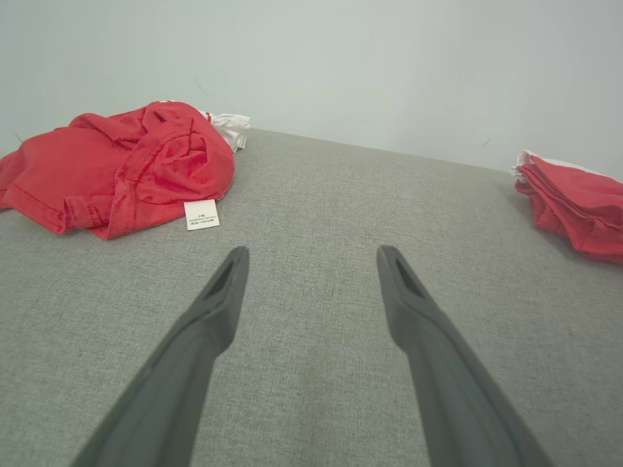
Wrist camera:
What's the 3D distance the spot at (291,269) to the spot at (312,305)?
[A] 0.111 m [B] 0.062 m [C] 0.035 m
C

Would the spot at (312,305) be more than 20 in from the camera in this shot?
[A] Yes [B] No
B

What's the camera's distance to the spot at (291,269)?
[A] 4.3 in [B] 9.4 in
B

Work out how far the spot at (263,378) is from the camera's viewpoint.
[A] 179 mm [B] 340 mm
A

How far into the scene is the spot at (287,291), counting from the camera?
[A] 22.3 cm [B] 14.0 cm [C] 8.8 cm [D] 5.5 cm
A

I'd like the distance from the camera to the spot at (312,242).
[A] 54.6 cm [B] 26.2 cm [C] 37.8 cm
B

